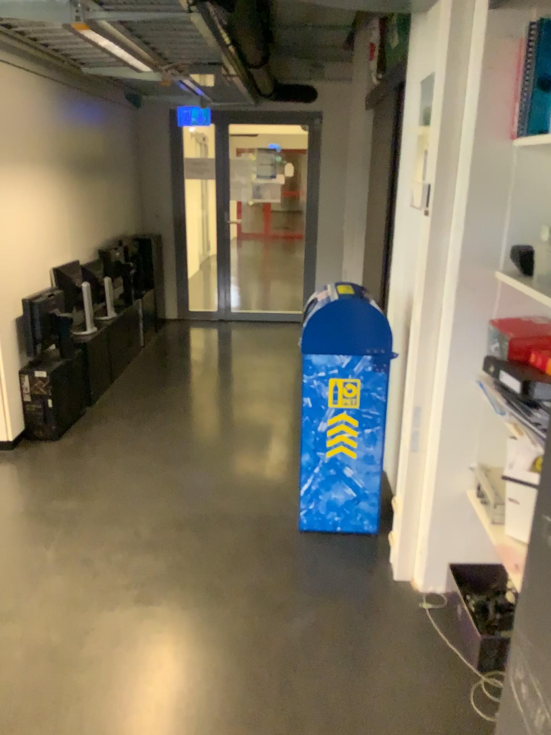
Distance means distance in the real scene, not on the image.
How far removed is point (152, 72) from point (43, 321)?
61.7 inches

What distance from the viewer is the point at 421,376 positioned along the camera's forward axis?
2.17 meters

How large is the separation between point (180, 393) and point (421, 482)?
2444 mm

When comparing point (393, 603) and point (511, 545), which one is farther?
point (393, 603)

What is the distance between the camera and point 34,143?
3.50 meters

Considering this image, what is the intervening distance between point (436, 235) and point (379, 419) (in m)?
0.81

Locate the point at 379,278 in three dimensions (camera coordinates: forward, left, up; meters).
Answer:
(4.25, -0.74, 0.57)

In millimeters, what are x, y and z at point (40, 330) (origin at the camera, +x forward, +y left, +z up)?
(3578, 1395, 174)

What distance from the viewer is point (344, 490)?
8.65ft

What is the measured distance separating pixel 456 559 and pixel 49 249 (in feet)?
9.79

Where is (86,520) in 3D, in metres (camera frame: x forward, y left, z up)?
(2.78, 0.87, -0.74)

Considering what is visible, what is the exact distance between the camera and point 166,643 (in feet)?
6.78

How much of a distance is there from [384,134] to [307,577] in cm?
293

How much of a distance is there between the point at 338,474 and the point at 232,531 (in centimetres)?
55

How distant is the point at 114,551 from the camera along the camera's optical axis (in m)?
2.55

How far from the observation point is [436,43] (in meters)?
2.34

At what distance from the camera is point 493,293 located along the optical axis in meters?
1.97

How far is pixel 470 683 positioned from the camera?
190 cm

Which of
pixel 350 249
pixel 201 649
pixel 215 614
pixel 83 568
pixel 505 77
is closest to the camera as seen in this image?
pixel 505 77

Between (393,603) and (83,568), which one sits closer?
(393,603)

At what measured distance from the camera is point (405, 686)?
6.27ft

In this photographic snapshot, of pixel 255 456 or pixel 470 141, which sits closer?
pixel 470 141

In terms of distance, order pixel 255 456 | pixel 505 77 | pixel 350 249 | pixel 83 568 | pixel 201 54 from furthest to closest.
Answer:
1. pixel 350 249
2. pixel 255 456
3. pixel 201 54
4. pixel 83 568
5. pixel 505 77
